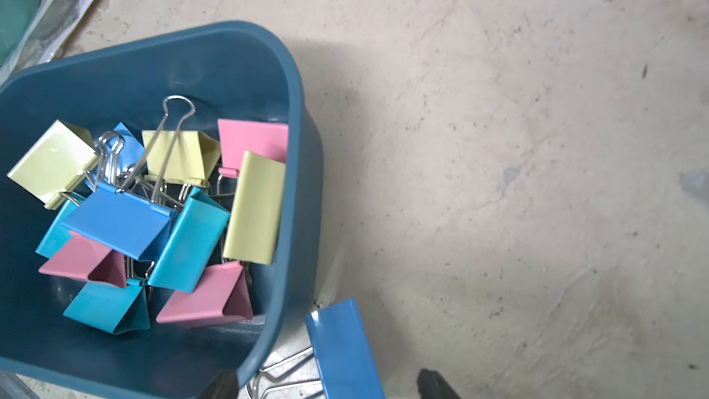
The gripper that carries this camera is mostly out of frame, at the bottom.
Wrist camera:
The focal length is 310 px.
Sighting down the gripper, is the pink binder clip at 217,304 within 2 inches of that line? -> nope
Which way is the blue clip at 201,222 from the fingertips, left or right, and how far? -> left: 2.8 inches
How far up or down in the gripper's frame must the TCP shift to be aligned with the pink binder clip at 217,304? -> down: 1.0 inches
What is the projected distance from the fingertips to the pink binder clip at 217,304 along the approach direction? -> ~2.6 inches
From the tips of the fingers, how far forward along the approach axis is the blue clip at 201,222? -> ~3.5 inches
